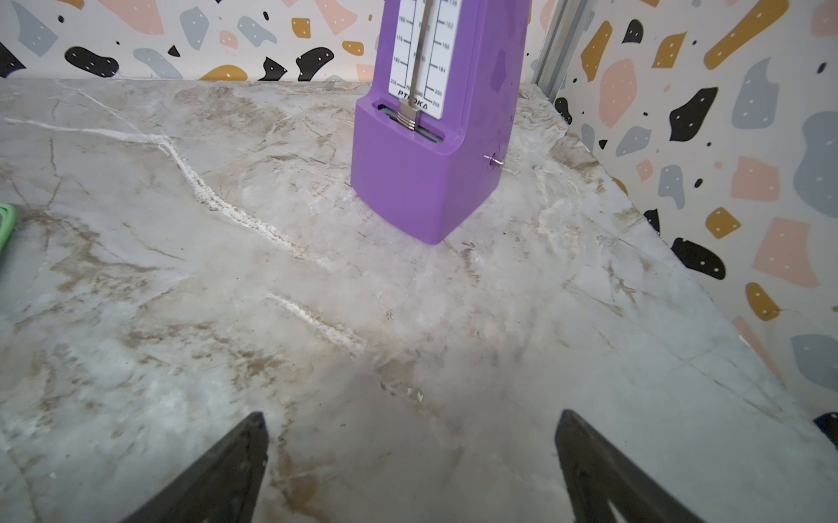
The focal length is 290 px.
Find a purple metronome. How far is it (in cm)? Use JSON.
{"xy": [408, 172], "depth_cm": 18.6}
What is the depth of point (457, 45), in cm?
14.8
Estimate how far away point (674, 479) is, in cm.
14.0
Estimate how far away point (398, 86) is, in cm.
17.8
